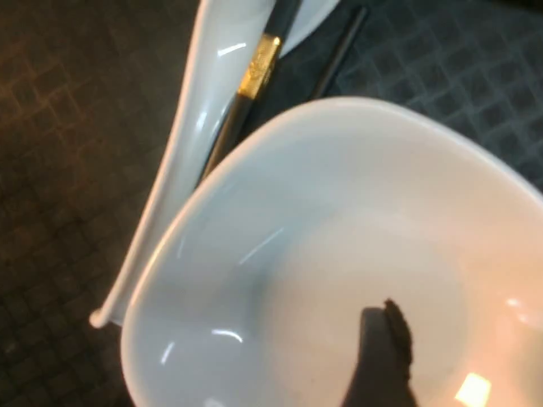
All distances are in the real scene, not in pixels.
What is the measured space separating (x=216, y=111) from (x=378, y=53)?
58 millimetres

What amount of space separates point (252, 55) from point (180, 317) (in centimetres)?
9.1

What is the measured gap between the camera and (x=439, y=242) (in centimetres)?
16.9

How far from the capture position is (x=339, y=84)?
0.174m

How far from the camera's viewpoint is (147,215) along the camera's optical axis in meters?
0.179

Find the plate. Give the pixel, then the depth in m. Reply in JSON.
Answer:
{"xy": [360, 242], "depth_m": 0.177}

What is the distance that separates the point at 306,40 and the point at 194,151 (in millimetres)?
53

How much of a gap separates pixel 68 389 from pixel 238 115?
11.8 centimetres

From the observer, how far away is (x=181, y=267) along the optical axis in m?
0.168

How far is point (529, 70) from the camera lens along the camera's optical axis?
0.164 m

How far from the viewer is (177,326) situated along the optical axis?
175 mm

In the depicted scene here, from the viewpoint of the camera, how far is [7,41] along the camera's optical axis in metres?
0.192

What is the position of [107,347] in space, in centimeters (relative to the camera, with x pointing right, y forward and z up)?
(-5.9, 18.9, -5.2)

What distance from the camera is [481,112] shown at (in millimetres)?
167

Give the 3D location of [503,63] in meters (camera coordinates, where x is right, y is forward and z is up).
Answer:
(0.076, 0.165, 0.046)
